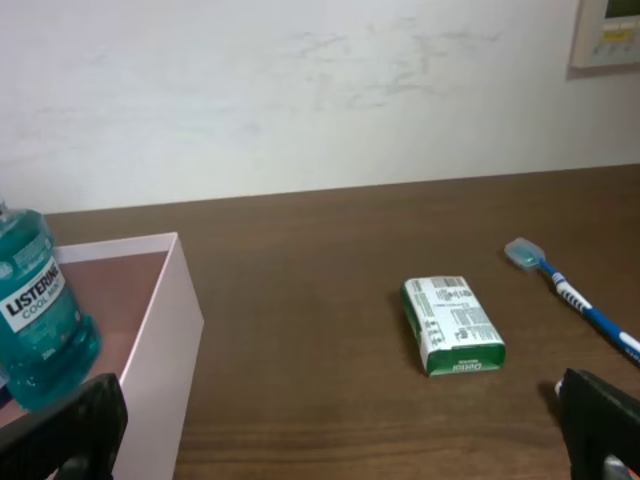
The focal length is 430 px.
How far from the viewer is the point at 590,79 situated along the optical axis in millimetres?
564

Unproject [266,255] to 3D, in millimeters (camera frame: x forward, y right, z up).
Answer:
(485, -60, -17)

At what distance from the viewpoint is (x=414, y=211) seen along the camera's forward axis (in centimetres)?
54.7

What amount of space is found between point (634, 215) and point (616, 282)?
156mm

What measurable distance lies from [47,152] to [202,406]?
0.47 m

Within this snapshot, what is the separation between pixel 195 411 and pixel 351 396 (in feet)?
0.36

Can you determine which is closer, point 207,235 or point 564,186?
point 207,235

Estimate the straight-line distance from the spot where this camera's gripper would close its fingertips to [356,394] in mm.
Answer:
225

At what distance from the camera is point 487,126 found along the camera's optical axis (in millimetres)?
593

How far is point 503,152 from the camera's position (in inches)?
24.07

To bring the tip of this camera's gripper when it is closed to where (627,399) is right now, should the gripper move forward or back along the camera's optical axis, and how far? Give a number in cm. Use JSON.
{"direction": "back", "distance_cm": 2.0}

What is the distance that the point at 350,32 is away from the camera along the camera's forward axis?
1.750 ft

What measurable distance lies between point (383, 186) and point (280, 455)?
0.43 metres

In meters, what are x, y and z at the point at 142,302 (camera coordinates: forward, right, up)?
(0.371, -0.151, -0.053)

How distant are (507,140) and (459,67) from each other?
0.13 m

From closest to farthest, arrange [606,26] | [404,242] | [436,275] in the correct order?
[436,275]
[404,242]
[606,26]

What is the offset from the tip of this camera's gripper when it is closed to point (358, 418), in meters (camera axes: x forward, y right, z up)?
(0.193, 0.023, -0.084)

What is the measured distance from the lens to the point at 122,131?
0.59 metres

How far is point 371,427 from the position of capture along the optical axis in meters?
0.28

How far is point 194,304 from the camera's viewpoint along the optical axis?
36.4cm

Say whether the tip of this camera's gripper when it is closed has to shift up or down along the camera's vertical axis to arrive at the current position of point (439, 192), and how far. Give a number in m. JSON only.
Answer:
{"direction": "up", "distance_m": 0.099}

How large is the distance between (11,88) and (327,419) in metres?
0.57

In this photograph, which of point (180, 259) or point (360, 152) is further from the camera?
point (360, 152)

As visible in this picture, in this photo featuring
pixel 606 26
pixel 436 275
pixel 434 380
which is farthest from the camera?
pixel 606 26

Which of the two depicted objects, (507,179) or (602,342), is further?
(507,179)

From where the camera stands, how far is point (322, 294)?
41.3cm

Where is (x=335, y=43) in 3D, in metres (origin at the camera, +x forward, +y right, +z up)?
(0.539, 0.019, 0.246)
